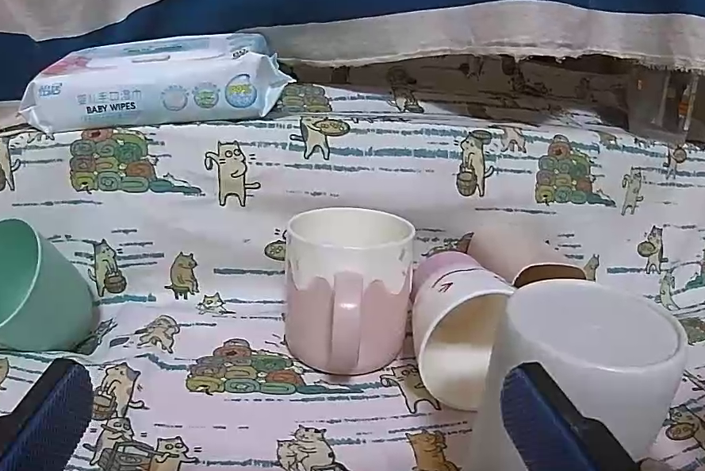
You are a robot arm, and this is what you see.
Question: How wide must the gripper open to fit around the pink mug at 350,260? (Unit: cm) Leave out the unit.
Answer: 7.6

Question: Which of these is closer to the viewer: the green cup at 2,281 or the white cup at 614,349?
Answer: white cup

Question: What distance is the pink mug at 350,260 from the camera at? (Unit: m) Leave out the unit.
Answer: 0.276

